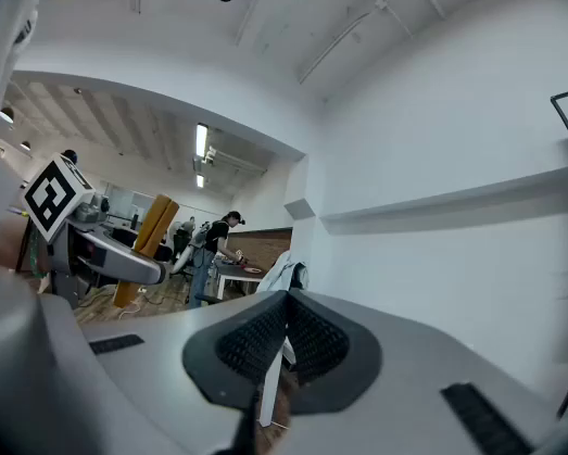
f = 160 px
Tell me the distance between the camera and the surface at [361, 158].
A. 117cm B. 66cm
A. 117cm
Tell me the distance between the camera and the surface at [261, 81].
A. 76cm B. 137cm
B. 137cm
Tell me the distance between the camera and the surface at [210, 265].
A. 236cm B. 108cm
A. 236cm
